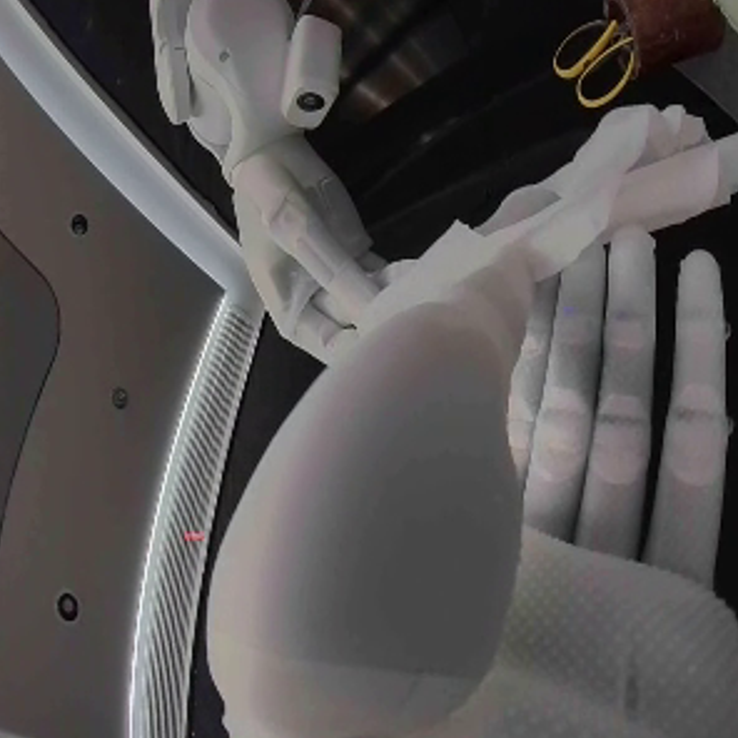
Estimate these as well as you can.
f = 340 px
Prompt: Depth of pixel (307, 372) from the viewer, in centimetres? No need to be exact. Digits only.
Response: 113

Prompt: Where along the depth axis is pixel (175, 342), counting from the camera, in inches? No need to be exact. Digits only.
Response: 52

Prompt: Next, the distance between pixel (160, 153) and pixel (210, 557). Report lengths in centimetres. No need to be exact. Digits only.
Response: 135

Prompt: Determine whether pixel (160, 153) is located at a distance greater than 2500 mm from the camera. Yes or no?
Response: no

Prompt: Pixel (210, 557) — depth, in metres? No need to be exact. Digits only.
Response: 1.18

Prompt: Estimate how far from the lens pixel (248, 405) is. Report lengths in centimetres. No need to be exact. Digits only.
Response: 140

